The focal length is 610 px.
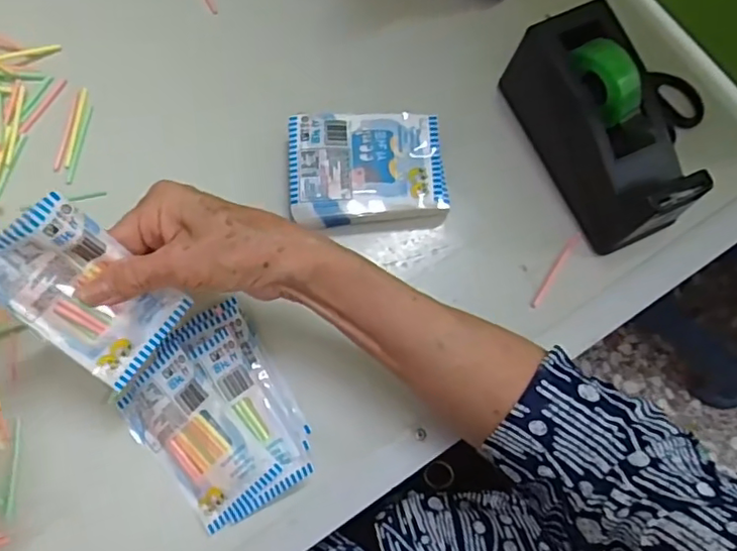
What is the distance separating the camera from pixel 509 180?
0.444m

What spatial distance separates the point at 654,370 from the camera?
1080 millimetres

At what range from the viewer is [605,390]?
334 millimetres

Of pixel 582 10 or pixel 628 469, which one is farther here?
pixel 582 10

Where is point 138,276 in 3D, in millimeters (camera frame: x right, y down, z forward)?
(-120, 0, 307)

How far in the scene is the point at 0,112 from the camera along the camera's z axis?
0.424m

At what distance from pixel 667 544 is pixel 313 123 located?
31.5 centimetres

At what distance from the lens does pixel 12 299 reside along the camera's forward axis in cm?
29.5

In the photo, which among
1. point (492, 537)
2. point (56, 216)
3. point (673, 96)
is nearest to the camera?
point (56, 216)

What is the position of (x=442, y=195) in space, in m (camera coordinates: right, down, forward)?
(0.050, -0.055, 0.420)

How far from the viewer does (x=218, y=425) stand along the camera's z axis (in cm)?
36.7

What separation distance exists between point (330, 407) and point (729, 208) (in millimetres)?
310

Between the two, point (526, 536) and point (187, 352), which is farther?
point (526, 536)

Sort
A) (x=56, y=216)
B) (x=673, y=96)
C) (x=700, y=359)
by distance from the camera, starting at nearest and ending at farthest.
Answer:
(x=56, y=216) → (x=673, y=96) → (x=700, y=359)

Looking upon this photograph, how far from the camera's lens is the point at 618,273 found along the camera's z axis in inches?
17.26

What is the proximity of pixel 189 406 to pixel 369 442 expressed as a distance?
12.0cm

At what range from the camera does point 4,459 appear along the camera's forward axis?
0.368 metres

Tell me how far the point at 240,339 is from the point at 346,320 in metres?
0.090

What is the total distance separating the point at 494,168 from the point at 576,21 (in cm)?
10.6

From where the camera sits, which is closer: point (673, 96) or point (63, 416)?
point (63, 416)

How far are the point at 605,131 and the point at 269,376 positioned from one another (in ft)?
0.864

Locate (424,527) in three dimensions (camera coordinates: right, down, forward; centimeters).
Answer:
(3.9, 17.7, 42.6)

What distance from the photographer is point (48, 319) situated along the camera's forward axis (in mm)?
306
